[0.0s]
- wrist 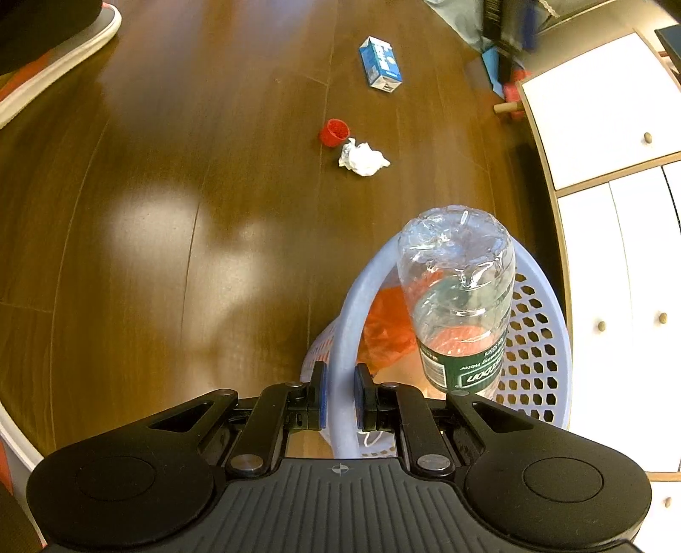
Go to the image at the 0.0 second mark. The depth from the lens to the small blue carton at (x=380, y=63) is 450 millimetres.
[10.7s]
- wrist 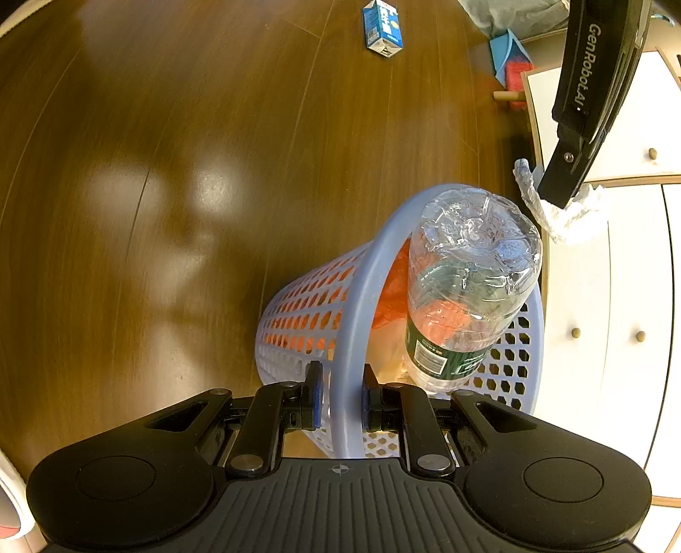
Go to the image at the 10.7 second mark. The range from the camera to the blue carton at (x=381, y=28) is 375 millimetres.
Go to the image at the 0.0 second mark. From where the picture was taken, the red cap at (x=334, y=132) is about 414 millimetres away.
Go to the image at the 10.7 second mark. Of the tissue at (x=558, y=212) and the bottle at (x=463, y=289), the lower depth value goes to the bottle.
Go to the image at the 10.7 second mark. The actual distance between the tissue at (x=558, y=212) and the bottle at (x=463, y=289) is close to 89 millimetres.
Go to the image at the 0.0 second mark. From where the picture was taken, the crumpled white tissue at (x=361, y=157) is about 411 millimetres away.
